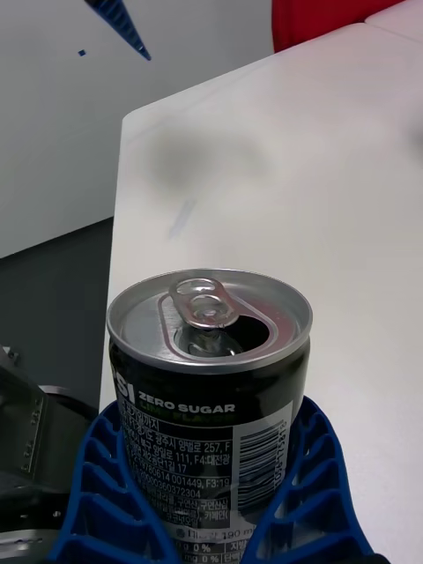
Between pixel <284, 163> and pixel <81, 303>, which is at greater depth? Answer in JSON.
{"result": "pixel <81, 303>"}
how far apart pixel <258, 12> and pixel <213, 56>
In cm, please. Answer in JSON.
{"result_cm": 22.0}
How far apart are pixel <39, 502> and pixel <284, 163> in real space, point to point, in cm? Answer in JSON.
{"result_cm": 52.1}
Can you tell how far pixel <39, 502> is from the camera, in cm? Answer in JSON.
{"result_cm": 36.8}
For my depth test, please say which of pixel <63, 458> and pixel <196, 92> is the farther object. Answer in JSON.
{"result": "pixel <196, 92>"}
Camera distance of pixel <258, 12>, in cm? Answer in JSON.
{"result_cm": 129.3}
